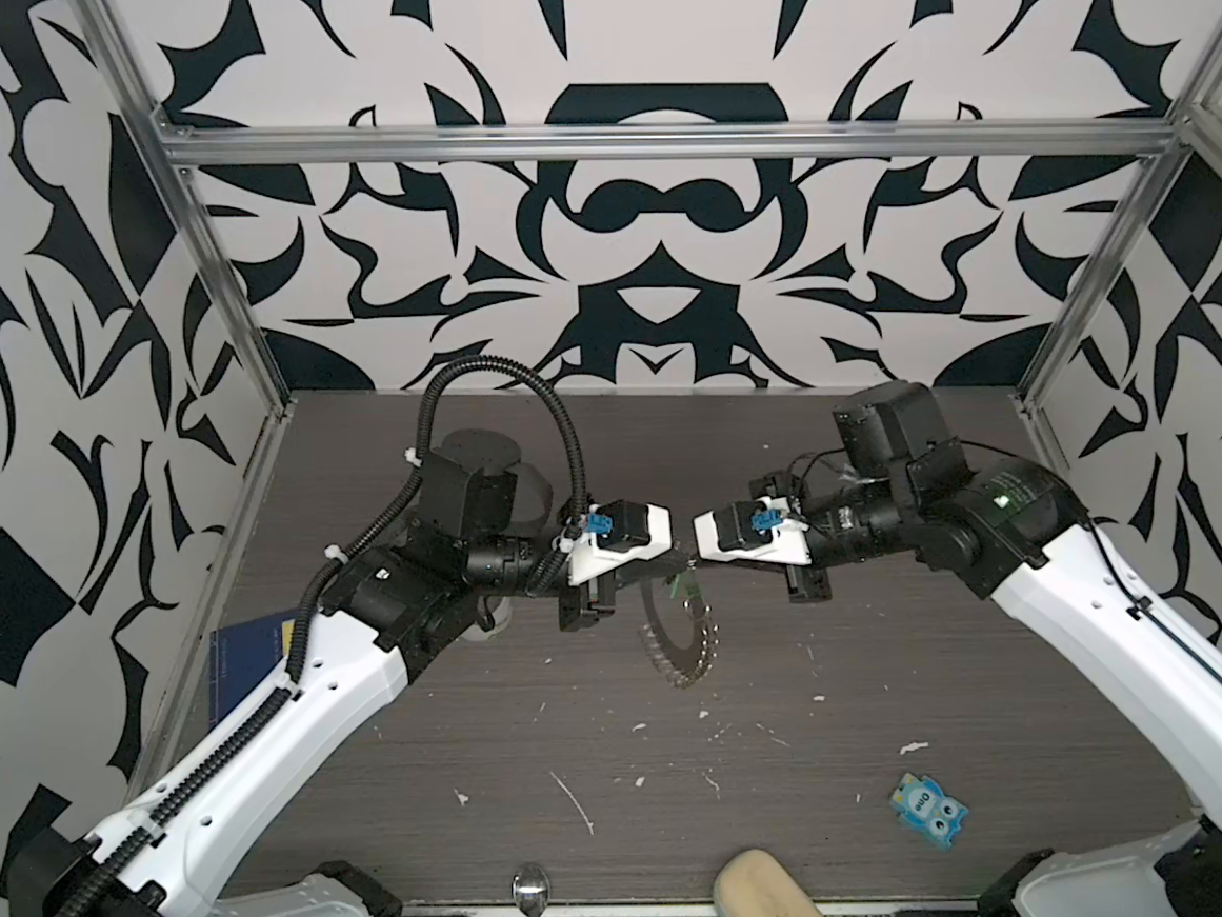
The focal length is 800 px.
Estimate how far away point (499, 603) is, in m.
0.948
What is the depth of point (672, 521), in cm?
57.1
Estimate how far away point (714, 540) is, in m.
0.553
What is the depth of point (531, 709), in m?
0.919
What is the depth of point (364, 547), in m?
0.572
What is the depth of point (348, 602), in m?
0.523
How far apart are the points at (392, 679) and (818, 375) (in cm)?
92.3
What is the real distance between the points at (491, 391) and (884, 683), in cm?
72.2
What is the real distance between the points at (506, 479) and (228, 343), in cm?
78.8
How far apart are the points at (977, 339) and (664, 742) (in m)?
0.772
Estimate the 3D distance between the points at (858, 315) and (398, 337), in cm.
68.1
